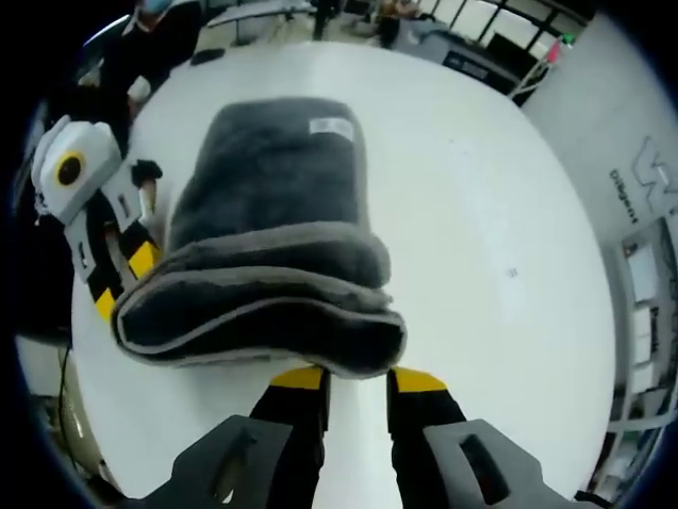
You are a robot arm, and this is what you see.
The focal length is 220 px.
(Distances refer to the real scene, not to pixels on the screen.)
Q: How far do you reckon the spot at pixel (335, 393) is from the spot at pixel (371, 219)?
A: 160 millimeters
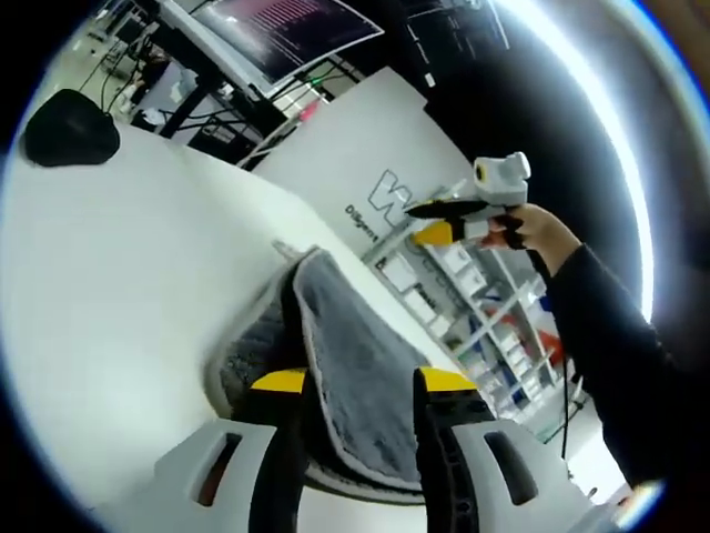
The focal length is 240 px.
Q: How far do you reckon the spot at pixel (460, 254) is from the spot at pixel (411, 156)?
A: 1356 millimeters
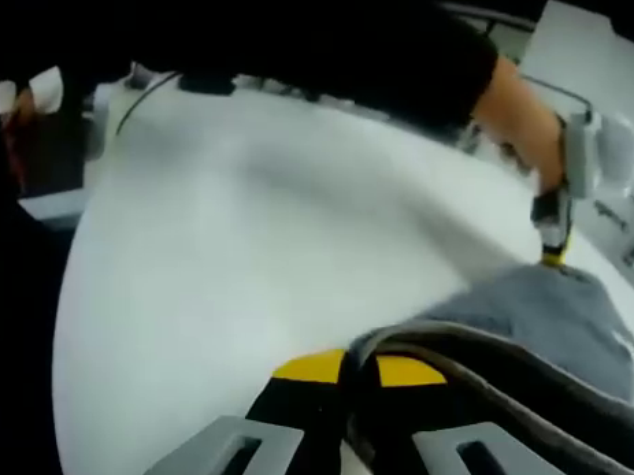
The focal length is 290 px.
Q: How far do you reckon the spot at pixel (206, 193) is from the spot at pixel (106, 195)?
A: 73 millimeters
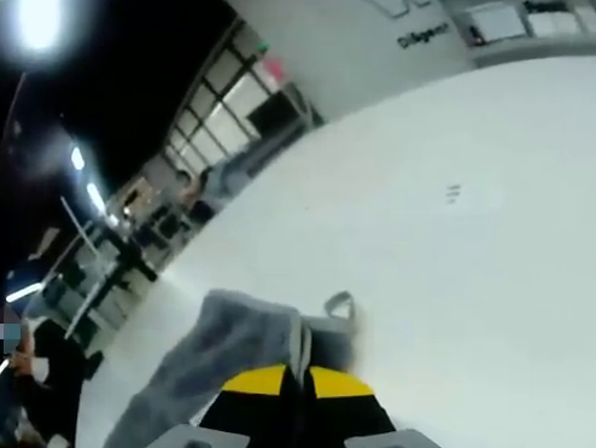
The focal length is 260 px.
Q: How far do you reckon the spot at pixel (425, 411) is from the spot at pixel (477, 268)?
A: 87 millimeters
